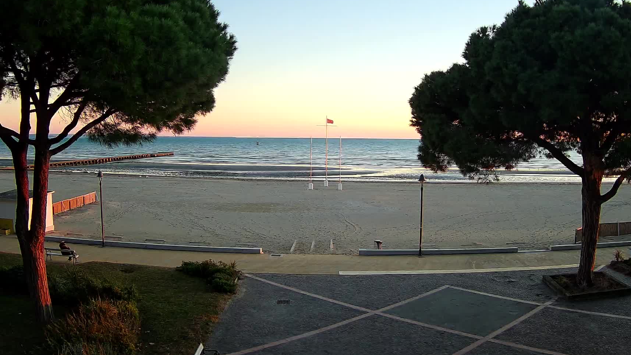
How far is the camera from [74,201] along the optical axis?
29243 millimetres

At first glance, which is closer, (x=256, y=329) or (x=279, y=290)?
(x=256, y=329)

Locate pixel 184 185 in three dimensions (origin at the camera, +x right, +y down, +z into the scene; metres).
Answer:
(-12.49, 0.73, 43.48)

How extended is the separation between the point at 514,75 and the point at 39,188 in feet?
32.9

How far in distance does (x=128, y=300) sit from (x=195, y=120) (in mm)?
4284

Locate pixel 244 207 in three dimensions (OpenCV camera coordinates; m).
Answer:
(-4.77, 2.01, 30.76)

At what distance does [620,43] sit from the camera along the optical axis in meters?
9.24

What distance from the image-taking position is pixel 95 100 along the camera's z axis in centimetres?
756

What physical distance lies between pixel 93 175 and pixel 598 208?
177 ft

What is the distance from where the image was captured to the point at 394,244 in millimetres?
20881

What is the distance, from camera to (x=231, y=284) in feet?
40.5

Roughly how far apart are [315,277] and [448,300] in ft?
13.5

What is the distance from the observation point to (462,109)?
11738 mm

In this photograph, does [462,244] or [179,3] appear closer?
[179,3]

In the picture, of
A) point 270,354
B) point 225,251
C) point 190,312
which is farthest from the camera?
point 225,251

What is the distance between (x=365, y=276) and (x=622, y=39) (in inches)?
355

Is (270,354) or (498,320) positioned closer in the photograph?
(270,354)

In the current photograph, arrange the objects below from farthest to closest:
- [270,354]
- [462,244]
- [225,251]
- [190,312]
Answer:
[462,244], [225,251], [190,312], [270,354]

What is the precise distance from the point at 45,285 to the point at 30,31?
4831mm

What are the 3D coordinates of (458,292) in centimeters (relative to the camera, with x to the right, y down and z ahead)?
(395, 315, 1241)

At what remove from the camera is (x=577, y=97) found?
957cm

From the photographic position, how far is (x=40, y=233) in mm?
8624

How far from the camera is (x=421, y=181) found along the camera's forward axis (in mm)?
17385
